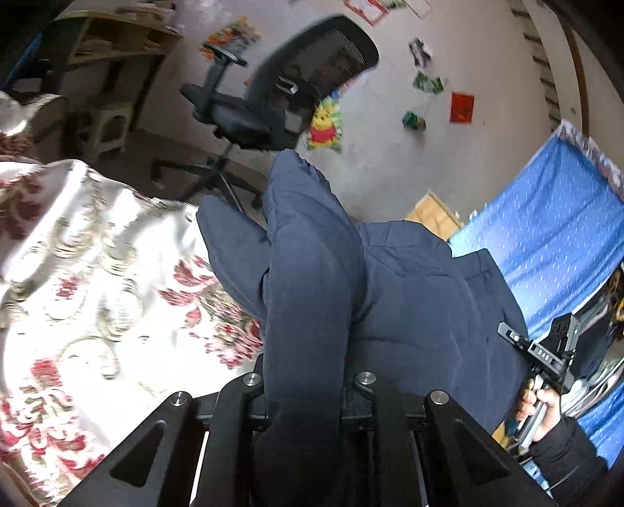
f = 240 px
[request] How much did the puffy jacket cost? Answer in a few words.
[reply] Can't tell from the photo.
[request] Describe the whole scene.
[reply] A gripper holds up a dark navy padded garment in a cluttered room, with a floral-patterned cloth on the left and a shiny blue sheet of fabric on the right. Behind it are a black office chair, a wooden desk and a pale wall with colourful pictures stuck on it. At the lower right, a person's hand is holding another gripper-like device.
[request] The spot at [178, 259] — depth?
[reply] about 26.6 cm
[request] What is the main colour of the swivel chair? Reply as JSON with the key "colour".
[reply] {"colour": "black"}
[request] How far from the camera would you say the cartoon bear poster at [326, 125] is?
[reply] about 154.4 cm
